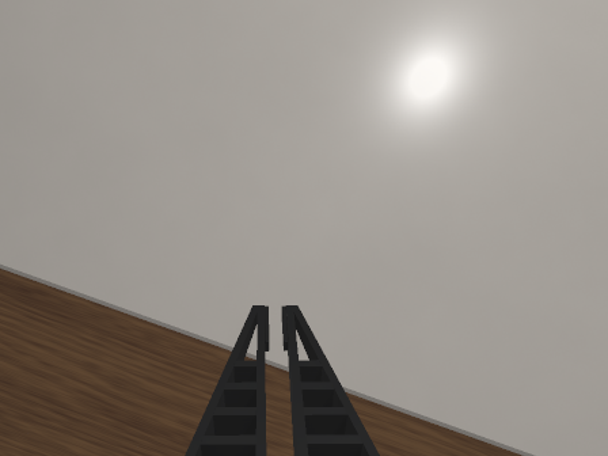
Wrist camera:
### I need to line up with the spot at pixel (475, 141). How far sideways in cm?
right: 8.9 cm

### Which is in closer range of the fingertips, the spot at pixel (244, 48) or the spot at pixel (472, 38)?
the spot at pixel (244, 48)

### How far ahead of the fingertips, in the direction they point, is the spot at pixel (475, 141) in cm?
roughly 7.0 cm

